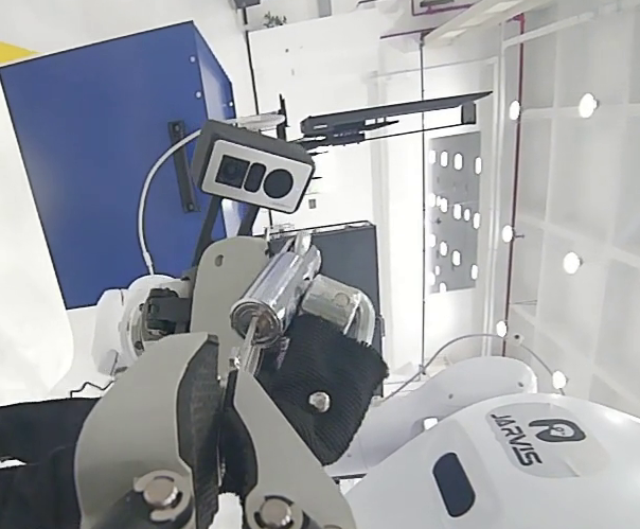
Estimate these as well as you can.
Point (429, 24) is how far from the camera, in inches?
300.6
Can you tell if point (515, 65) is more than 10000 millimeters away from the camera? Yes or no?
no
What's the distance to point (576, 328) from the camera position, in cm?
634.8
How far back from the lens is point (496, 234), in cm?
737.5
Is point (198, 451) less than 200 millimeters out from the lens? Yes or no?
yes
